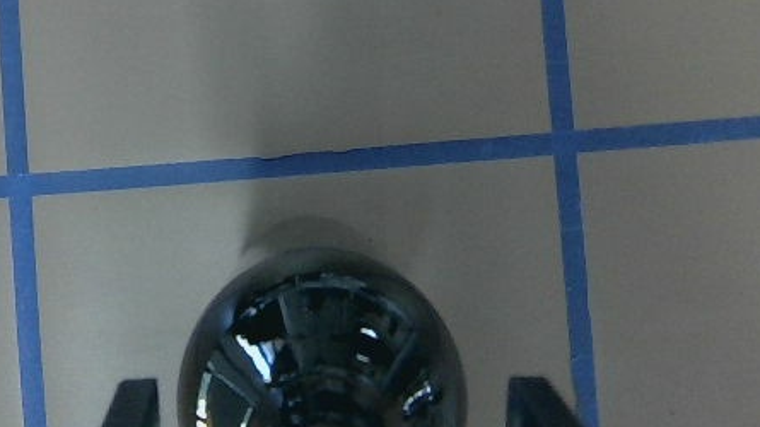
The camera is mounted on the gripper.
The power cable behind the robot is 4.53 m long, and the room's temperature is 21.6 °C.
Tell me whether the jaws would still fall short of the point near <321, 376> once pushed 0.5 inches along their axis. yes
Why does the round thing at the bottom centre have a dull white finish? It doesn't; the round thing is black and shiny.
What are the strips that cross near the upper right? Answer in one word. Tape
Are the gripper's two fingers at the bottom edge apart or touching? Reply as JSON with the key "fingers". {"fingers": "apart"}
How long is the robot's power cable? The power cable is 4.53 m long.
